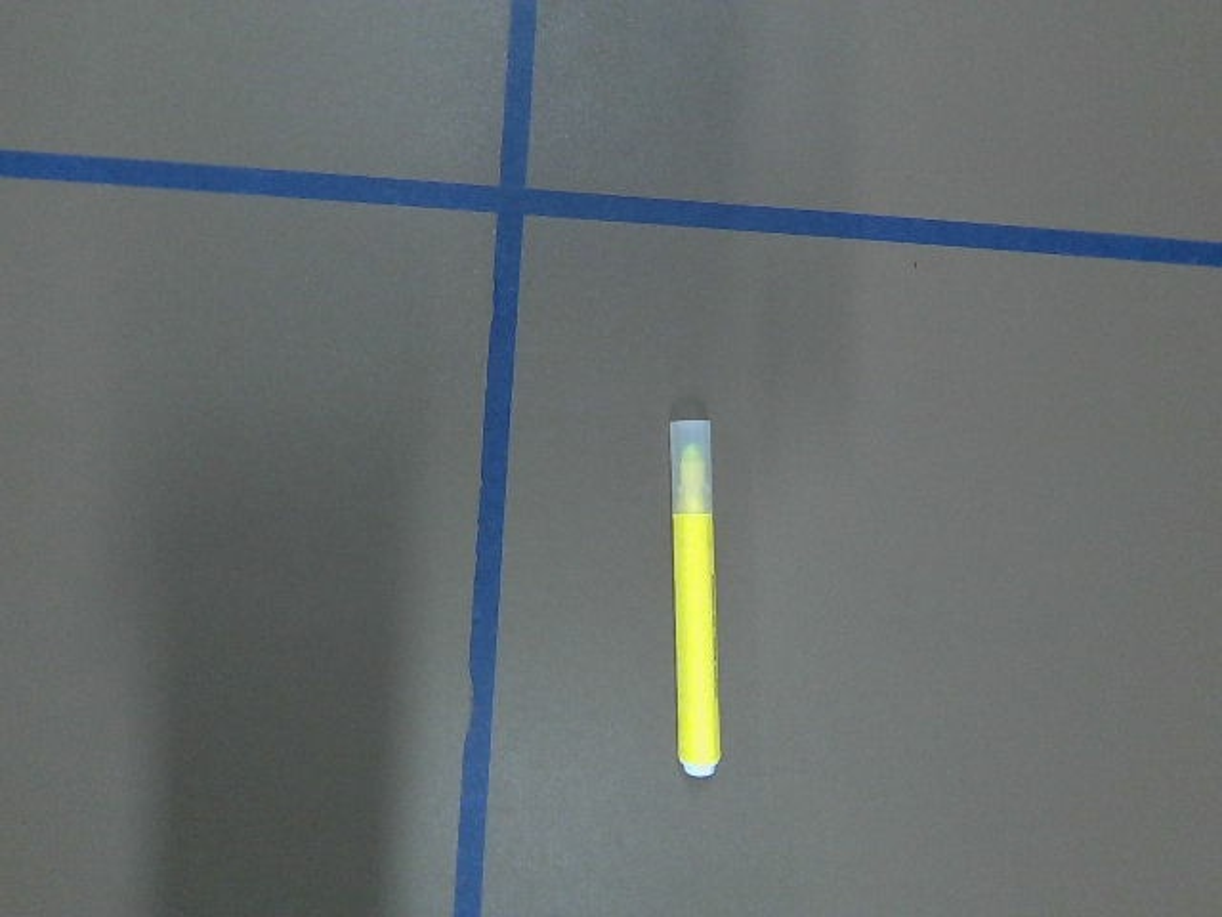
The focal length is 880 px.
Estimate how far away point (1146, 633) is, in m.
0.36
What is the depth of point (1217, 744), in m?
0.36
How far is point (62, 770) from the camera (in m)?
0.33
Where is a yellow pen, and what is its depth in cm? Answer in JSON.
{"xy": [697, 598], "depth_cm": 33.8}
